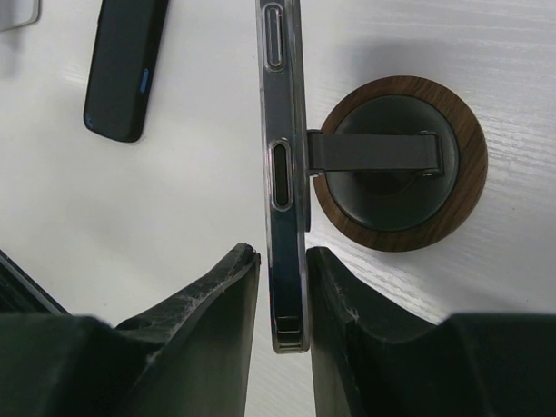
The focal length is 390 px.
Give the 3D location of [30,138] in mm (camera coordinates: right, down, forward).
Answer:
(-275, -78, 438)

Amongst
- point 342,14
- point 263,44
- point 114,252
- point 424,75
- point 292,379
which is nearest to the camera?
point 263,44

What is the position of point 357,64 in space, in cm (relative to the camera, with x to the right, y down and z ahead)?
(4.6, -8.3, 22.3)

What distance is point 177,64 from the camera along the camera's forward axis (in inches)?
12.04

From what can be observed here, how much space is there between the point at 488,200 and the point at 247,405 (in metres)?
0.203

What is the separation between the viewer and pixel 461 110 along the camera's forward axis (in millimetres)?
190

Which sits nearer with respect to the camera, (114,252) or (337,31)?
(337,31)

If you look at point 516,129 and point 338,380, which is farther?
point 516,129

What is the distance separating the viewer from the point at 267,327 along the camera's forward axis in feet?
0.854

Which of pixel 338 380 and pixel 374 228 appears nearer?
pixel 338 380

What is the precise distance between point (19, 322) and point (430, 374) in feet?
0.124

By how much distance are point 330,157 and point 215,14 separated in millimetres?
184

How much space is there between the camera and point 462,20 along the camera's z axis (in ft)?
0.631

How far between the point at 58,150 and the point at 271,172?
1.218 feet

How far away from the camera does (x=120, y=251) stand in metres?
0.348

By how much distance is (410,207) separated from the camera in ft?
0.650

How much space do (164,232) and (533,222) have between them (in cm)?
25.1

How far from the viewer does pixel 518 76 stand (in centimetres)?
17.9

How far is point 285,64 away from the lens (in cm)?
11.3

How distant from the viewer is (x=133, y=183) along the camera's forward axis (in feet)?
1.107

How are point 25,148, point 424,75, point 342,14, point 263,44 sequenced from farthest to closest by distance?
point 25,148
point 342,14
point 424,75
point 263,44

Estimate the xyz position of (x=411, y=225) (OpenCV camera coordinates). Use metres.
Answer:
(0.068, 0.009, 0.199)

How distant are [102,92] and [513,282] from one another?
0.340 metres
